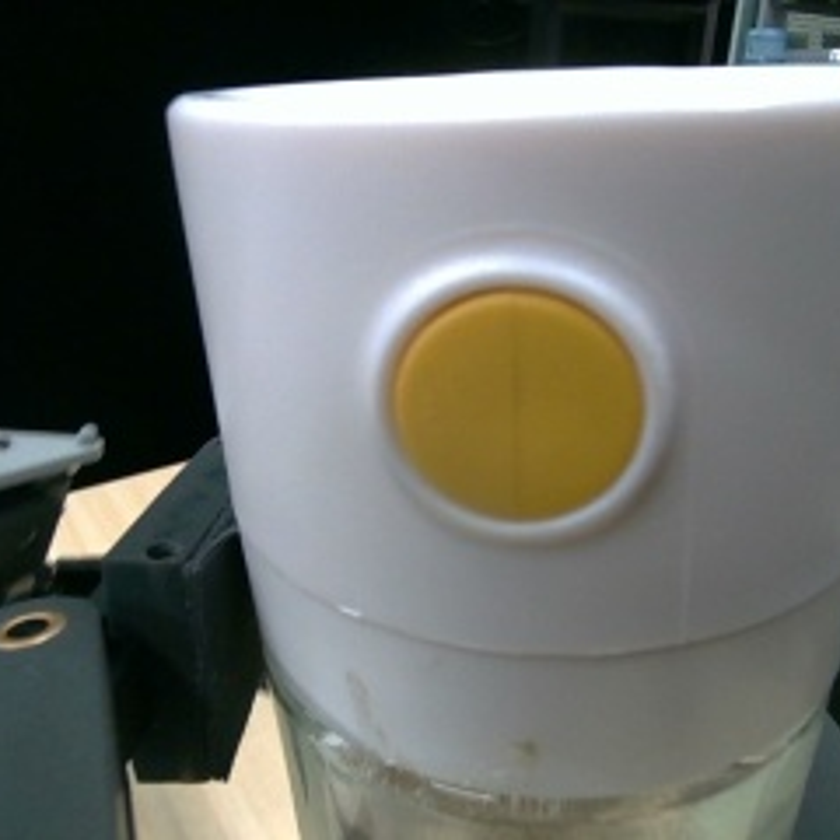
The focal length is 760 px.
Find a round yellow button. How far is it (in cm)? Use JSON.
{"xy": [516, 400], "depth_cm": 5.1}
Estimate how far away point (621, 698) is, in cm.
6.1
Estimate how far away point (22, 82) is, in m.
1.025
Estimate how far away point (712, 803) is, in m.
0.068
